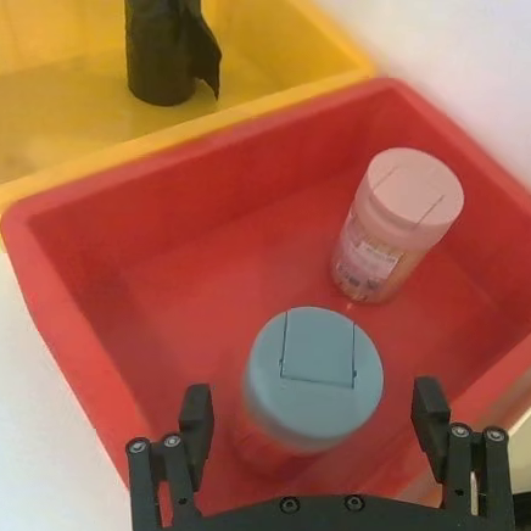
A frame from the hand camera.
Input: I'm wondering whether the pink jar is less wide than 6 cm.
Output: Yes
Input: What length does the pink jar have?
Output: 9 cm
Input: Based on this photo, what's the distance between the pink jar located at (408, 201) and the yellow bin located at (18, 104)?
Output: 26 cm
